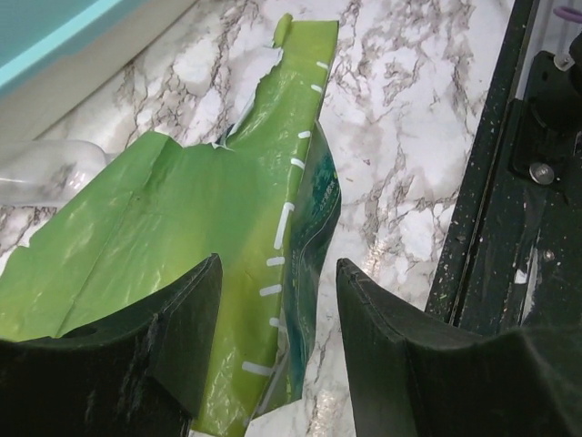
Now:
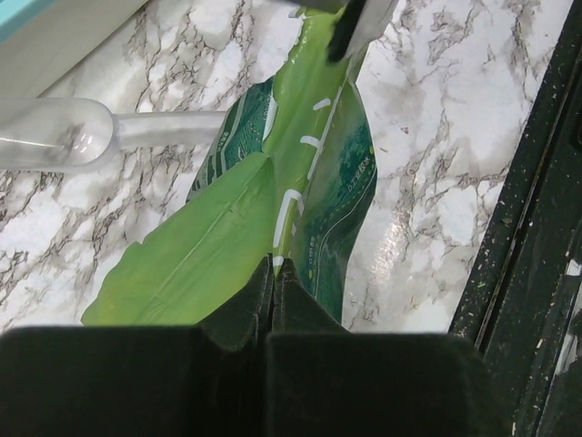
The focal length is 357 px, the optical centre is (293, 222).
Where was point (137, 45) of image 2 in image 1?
[126, 93]
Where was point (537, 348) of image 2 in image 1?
hidden
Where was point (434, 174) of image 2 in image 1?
[394, 199]
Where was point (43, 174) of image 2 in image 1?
[36, 209]
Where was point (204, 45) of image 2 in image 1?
[186, 93]
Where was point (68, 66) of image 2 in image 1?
[63, 113]
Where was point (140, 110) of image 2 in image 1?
hidden
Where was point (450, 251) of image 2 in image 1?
[413, 267]
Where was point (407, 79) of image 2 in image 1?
[367, 118]
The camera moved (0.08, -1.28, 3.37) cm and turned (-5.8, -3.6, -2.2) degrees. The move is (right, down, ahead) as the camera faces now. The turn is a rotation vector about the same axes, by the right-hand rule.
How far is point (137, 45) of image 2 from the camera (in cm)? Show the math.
In image 1: (126, 93)
Lens distortion: small
With the camera's turn undone = (126, 93) rotated by (5.8, 3.6, 2.2) degrees = (152, 49)
Parallax in x = 152 - 137 = 15 px
Pixels from centre = 152 - 293 = -141 px
Depth = (focal length * move right - pixels from centre * move ahead) / parallax = (357 * 0.08 - (-141) * 3.37) / 15 = (28.56 - (-475.17)) / 15 = 503.73 / 15 = 33.6 cm
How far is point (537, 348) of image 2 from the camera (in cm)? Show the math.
In image 1: hidden, so can't triangulate
Depth: about 31.2 cm
